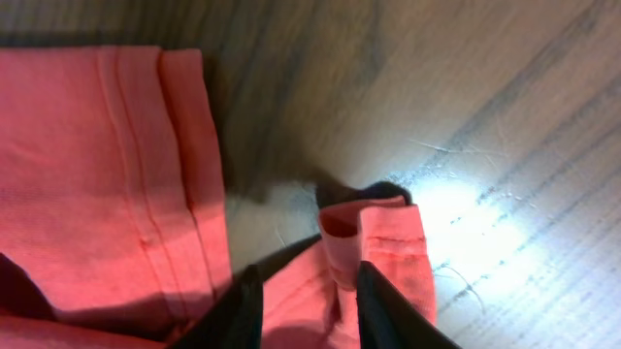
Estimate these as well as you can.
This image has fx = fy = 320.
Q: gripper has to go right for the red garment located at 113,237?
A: no
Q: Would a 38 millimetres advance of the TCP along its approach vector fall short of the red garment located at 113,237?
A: no
